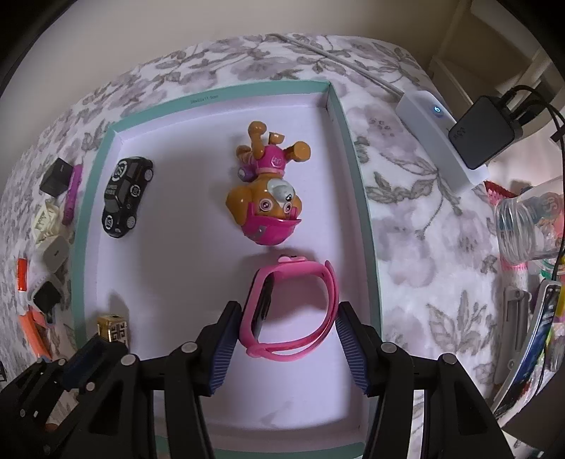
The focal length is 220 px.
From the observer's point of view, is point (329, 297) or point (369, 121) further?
point (369, 121)

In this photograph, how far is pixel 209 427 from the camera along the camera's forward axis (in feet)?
0.391

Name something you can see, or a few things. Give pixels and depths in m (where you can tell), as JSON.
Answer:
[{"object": "pink watch band", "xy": [293, 311]}, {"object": "power strip", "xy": [441, 134], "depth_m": 0.141}]

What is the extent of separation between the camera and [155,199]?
156 mm

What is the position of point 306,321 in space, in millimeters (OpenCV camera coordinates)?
(13, 47, 137)

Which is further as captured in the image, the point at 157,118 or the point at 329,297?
the point at 157,118

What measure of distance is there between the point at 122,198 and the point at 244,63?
0.710 feet

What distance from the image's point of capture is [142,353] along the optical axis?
130 millimetres

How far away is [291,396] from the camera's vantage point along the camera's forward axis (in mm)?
126

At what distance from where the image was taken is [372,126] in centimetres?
17.2

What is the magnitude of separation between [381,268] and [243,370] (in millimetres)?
120

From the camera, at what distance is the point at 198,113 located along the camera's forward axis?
6.62 inches

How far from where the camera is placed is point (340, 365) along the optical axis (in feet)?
0.428

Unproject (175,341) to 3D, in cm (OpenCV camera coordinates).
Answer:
(-8.1, 6.8, 13.3)

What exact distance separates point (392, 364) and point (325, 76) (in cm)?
27.0

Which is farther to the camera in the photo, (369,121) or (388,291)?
(369,121)

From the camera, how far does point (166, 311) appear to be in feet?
0.452

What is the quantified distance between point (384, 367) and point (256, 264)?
102mm
